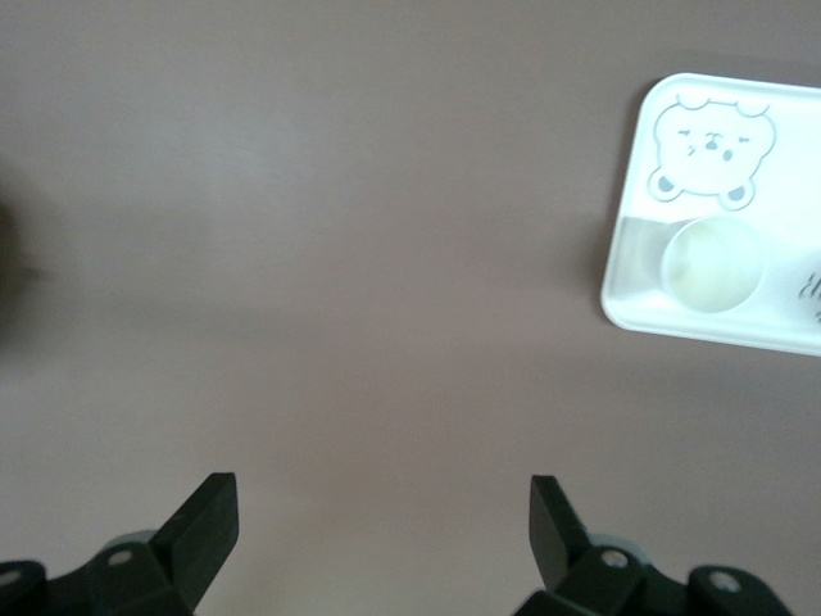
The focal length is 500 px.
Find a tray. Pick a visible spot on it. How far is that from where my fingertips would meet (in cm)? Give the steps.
Where the fingertips would meet: pixel (383, 501), depth: about 16.4 cm
Tray: pixel (713, 262), depth: about 43.9 cm
Ahead = object depth - fingertip depth = 43.9 - 16.4 = 27.5 cm
Right of the fingertips: about 27.7 cm
Down from the fingertips: about -10.8 cm
Straight-line distance = sqrt(ahead^2 + right^2 + down^2) = sqrt(27.5^2 + 27.7^2 + (-10.8)^2) = 40.5 cm
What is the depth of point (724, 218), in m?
0.429
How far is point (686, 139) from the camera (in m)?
0.424
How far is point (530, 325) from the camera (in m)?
0.472
